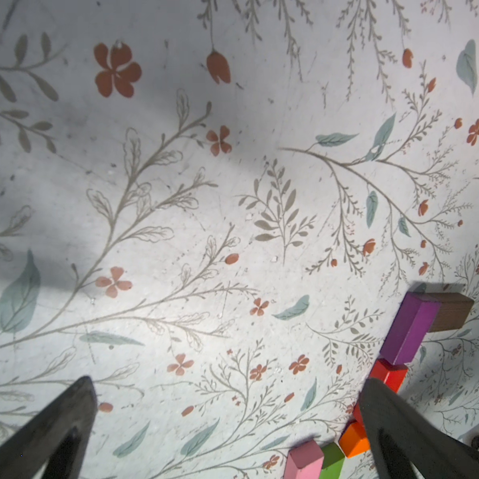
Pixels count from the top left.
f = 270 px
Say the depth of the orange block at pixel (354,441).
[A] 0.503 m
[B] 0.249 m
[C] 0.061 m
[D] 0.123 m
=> B
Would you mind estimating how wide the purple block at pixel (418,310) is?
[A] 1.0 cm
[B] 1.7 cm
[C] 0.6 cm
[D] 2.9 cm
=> D
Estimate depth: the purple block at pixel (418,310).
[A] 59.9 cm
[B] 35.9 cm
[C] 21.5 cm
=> C
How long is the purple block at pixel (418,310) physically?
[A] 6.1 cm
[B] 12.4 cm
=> A
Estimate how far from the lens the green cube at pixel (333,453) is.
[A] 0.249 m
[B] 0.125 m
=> A
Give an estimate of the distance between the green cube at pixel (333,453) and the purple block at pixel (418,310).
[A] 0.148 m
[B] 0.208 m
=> A
